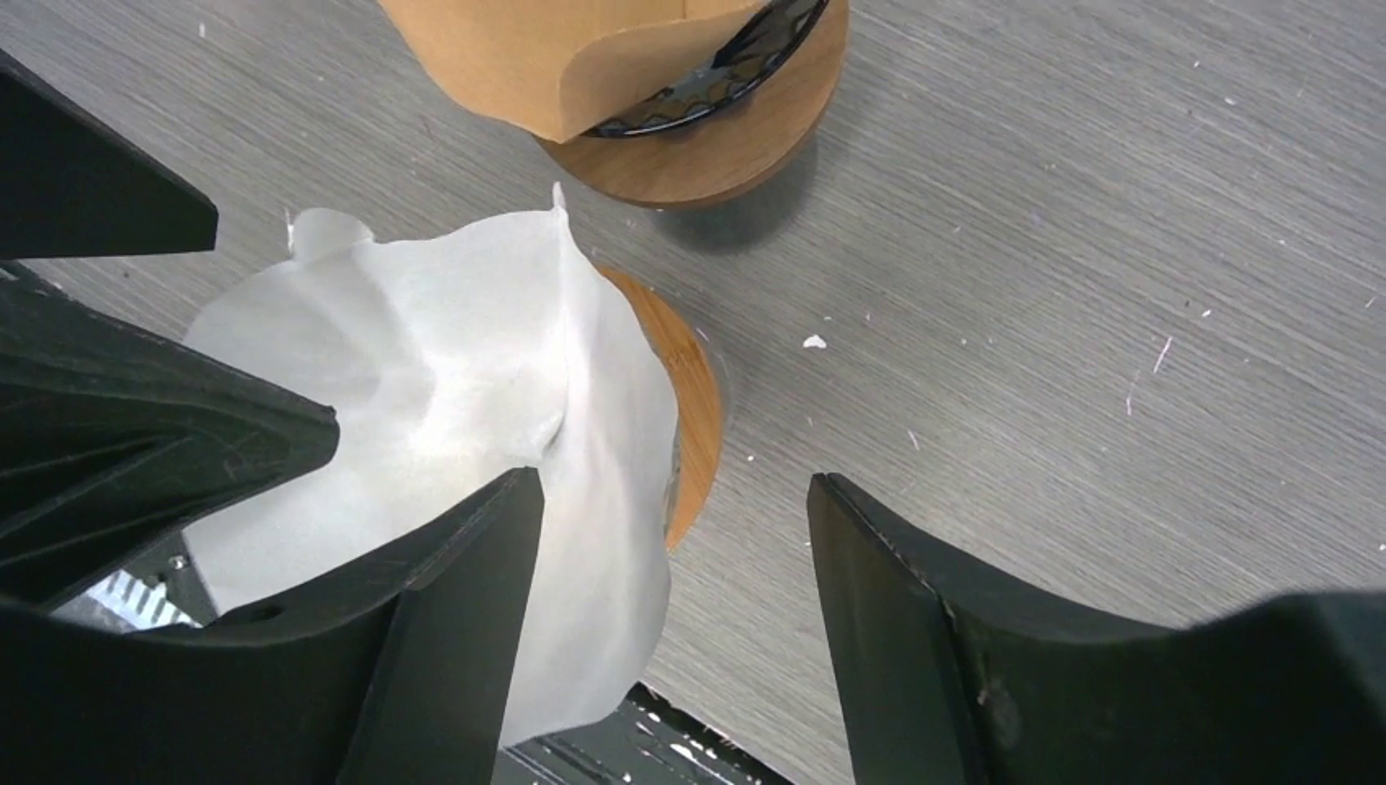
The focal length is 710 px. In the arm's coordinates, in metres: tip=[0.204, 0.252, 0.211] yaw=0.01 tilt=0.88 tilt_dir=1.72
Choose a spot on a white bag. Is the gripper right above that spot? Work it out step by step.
White bag: pixel (464, 336)
Where the gripper would land: (704, 463)
Offset right in the image ≈ -0.038 m
Offset up in the image ≈ 0.031 m
Image right, in the arm's axes = (cos(yaw), sin(yaw)) = (cos(0.01), sin(0.01)) = (1.000, 0.010)
Image up, in the arm's axes = (-sin(yaw), cos(yaw)) = (-0.010, 1.000)
Move = offset right · image right + offset up · image up = -0.038 · (1.000, 0.010) + 0.031 · (-0.010, 1.000) = (-0.038, 0.031) m
Goal = tip + move = (0.204, 0.252) + (-0.038, 0.031) = (0.166, 0.283) m
Length of the move = √((-0.038)² + 0.031²) = 0.049 m
Lined up (within 0.02 m)? 0.049 ≥ 0.02, so no
